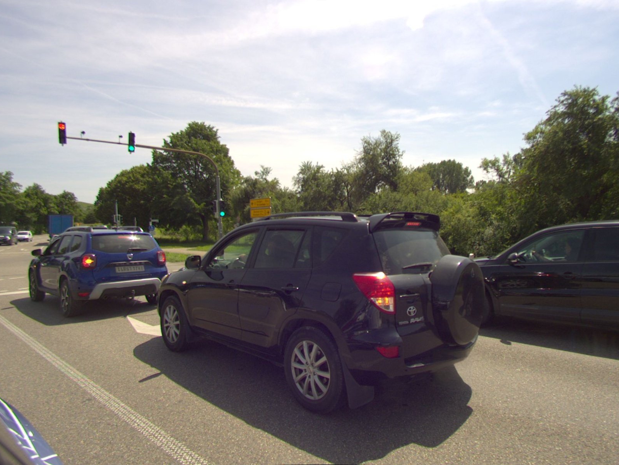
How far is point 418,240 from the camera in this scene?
10.9 ft

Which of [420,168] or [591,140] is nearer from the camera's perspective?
[591,140]

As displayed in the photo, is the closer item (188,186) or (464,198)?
(464,198)

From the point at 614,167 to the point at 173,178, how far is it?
43.3 meters

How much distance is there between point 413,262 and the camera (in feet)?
10.3

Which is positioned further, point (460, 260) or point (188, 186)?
point (188, 186)

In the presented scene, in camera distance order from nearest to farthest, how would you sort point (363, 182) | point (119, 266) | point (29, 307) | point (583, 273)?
point (583, 273) < point (119, 266) < point (29, 307) < point (363, 182)

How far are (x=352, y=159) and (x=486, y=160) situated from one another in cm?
762

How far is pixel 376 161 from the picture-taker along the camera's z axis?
76.3 feet

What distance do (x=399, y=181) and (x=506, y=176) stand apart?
22.8 ft

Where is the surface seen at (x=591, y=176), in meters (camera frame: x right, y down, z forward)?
(10.36, -2.01, 13.80)

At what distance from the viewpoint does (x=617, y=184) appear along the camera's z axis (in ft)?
51.4

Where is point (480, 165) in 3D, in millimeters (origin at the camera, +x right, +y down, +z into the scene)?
(8514, -3251, 18910)

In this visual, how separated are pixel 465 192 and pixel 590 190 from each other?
817 centimetres

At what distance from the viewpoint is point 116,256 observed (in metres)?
7.26

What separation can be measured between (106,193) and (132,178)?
163 inches

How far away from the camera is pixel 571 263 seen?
16.6 feet

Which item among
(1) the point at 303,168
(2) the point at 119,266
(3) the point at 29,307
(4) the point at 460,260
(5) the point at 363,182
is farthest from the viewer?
(1) the point at 303,168

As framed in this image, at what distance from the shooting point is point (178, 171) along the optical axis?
151 feet

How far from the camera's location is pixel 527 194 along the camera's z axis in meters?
18.2

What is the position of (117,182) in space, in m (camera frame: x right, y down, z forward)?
(-24.09, -6.09, 49.51)

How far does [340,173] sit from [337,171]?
38 centimetres

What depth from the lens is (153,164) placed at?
47.4 meters
